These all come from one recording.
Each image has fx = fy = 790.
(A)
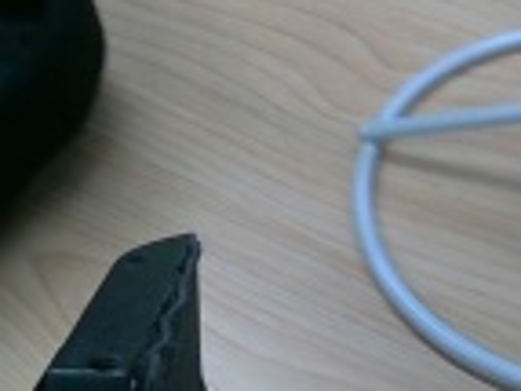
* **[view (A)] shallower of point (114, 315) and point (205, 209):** Point (114, 315)
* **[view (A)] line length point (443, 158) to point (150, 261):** 15.0 cm
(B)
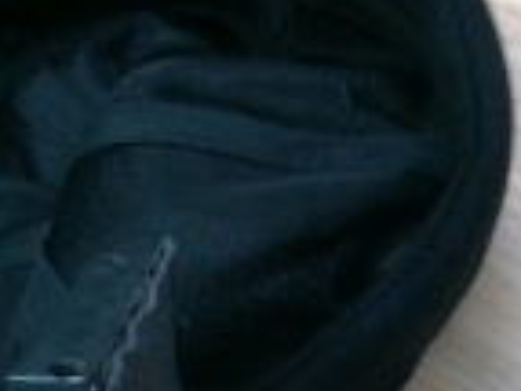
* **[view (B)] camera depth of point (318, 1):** 19.8 cm
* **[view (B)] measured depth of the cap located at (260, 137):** 17.4 cm
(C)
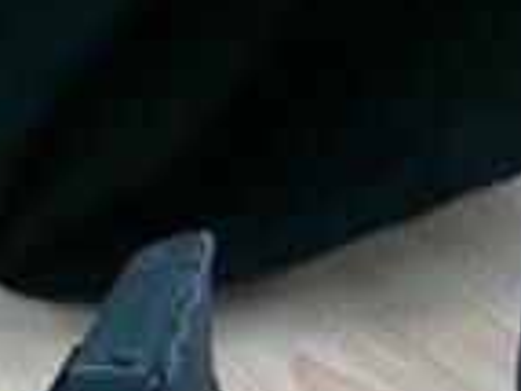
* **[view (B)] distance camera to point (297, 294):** 15.7 cm
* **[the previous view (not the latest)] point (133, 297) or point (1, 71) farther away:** Point (1, 71)
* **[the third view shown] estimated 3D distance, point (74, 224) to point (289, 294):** 6.3 cm
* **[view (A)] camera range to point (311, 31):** 28.2 cm
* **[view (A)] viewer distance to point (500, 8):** 27.1 cm
